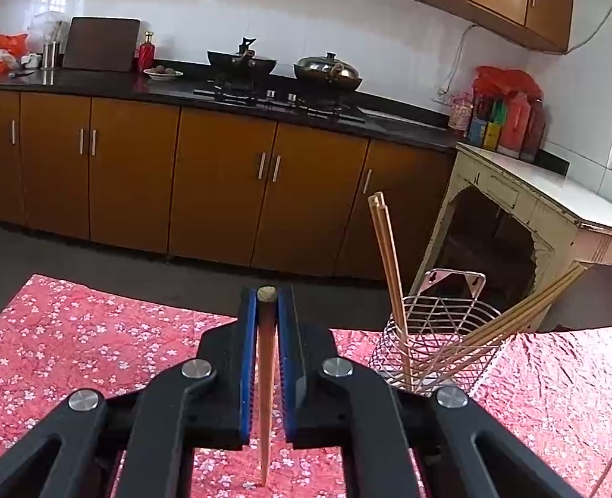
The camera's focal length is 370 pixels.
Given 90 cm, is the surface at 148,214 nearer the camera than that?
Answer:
nope
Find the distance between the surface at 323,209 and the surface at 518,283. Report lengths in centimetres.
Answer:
around 86.8 cm
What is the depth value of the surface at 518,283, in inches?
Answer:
around 50.5 in
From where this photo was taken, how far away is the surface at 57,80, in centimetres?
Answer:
around 118.3 cm
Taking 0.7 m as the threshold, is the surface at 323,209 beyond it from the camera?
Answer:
yep
